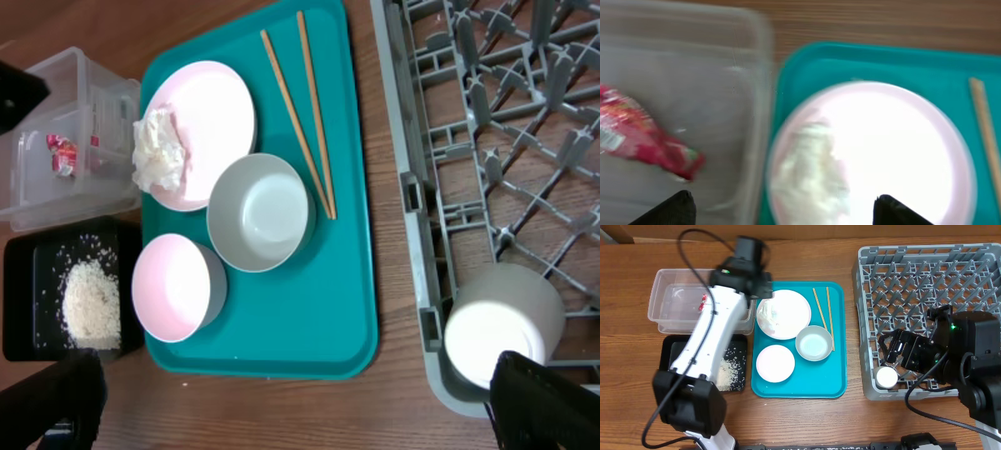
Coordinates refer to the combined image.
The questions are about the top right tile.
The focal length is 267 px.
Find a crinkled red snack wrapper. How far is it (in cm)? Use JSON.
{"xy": [637, 133], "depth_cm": 24.9}
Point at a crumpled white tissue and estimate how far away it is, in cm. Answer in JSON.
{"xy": [805, 166], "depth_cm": 26.3}
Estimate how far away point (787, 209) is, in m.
0.250
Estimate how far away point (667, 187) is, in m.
0.274
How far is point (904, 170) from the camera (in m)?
0.262
